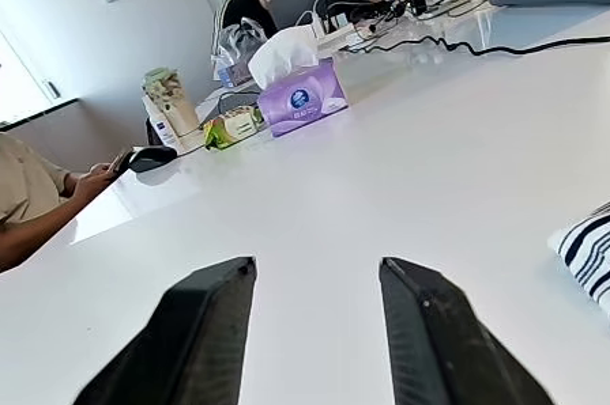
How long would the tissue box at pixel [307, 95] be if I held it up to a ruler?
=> 112 millimeters
